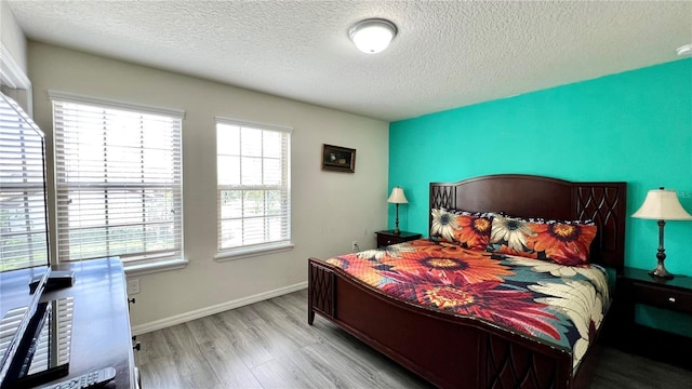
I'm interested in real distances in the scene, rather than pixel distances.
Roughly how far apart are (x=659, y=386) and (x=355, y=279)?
2.20 metres

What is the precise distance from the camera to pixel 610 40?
80.6 inches

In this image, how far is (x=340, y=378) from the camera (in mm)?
2004

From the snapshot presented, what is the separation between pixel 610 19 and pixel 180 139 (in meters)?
3.41

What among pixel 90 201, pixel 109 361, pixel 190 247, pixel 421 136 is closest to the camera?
pixel 109 361

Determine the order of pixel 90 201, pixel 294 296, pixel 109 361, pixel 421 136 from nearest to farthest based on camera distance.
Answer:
pixel 109 361 < pixel 90 201 < pixel 294 296 < pixel 421 136

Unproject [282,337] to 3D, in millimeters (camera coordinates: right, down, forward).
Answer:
(-554, 1254, 2518)

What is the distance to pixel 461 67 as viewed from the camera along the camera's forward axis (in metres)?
2.53

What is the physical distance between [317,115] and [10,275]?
3179mm

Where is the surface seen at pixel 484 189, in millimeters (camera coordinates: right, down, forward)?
(1705, -60, 3531)

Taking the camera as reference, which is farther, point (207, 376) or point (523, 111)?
point (523, 111)

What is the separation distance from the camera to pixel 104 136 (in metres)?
2.40

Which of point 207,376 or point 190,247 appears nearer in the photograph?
point 207,376

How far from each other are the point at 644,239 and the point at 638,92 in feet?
4.27

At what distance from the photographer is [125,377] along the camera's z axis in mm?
804

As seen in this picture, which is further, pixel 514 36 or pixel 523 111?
pixel 523 111

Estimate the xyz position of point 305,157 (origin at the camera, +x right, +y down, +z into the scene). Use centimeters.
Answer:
(-52, -48, 367)

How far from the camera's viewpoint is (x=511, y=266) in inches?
98.1

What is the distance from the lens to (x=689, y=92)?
7.57 ft

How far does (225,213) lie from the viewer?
310 centimetres

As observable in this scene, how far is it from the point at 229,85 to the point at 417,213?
9.90ft

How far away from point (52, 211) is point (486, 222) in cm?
392

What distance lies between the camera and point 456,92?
320cm
